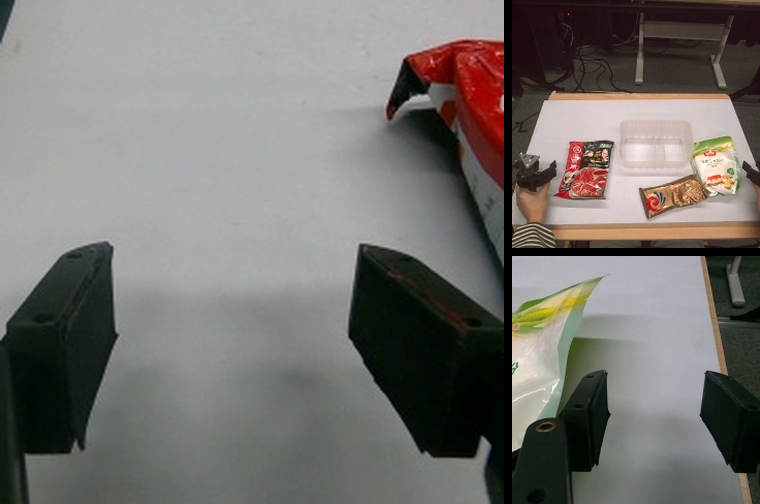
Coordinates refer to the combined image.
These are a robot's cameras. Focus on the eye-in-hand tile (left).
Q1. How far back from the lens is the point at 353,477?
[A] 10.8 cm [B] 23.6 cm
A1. A

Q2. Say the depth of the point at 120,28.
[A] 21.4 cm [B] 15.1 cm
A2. A

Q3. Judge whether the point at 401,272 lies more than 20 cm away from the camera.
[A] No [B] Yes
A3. A

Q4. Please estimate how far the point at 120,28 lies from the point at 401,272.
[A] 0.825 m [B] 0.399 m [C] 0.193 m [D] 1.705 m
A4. C

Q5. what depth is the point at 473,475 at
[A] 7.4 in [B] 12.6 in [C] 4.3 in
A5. C

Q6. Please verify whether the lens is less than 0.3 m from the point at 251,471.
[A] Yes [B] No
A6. A

